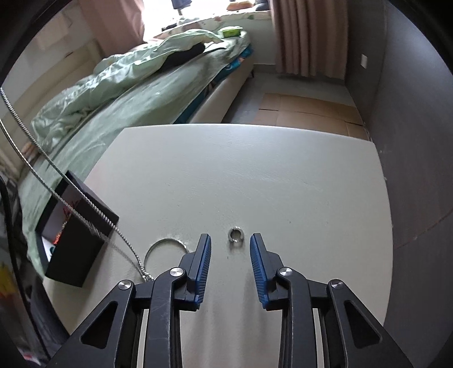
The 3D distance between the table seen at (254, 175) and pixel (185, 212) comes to seventy-six millimetres.
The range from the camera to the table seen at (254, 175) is one hundred sixty-eight millimetres.
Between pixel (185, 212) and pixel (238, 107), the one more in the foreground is pixel (185, 212).
